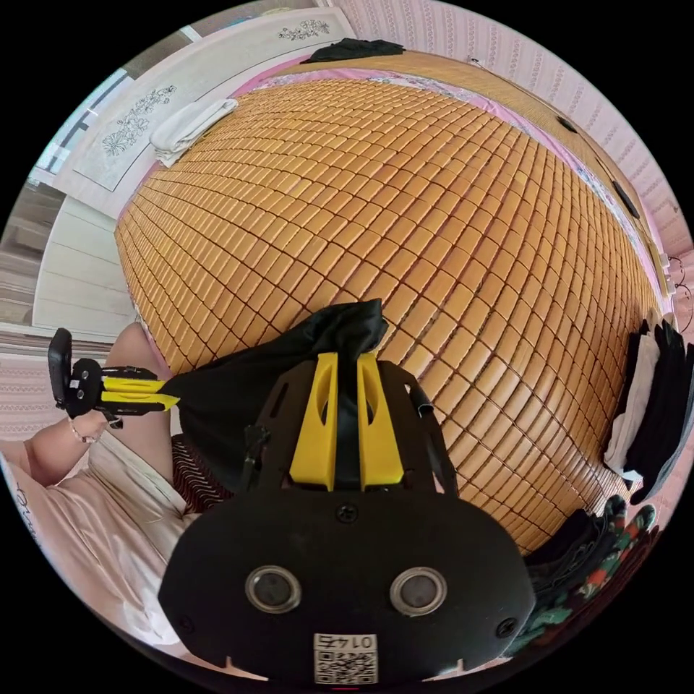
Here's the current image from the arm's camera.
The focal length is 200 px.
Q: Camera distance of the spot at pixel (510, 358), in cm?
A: About 17.9 centimetres
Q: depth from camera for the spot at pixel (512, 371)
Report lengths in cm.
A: About 17.8 centimetres
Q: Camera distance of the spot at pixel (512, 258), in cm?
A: About 18.1 centimetres
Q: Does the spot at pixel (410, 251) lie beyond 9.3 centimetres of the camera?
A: Yes
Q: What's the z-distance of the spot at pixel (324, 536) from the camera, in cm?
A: About 3.8 centimetres
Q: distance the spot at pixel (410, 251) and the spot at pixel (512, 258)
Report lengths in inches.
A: About 5.2 inches
